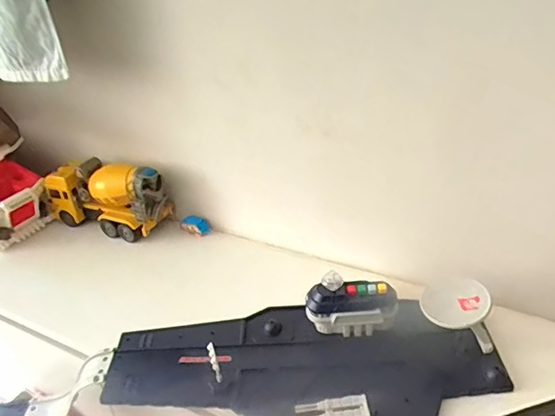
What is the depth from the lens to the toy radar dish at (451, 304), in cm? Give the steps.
Opposite edges: (419, 303), (492, 303)
Real size parallel to the image plane ≈ 9.5 cm
Size in the image = 492 − 419 = 73 px
Focal length ≈ 490 px
Distance from the camera = focal length × real size / size in the image = 490 × 9.5 / 73 = 63.8 cm
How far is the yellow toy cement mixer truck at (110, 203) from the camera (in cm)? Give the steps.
Opposite edges: (43, 186), (175, 209)
Real size parallel to the image plane ≈ 26.6 cm
Size in the image = √((175 − 43)² + (209 − 186)²) = 134 px
Distance from the camera = focal length × real size / size in the image = 490 × 26.6 / 134 = 97.3 cm
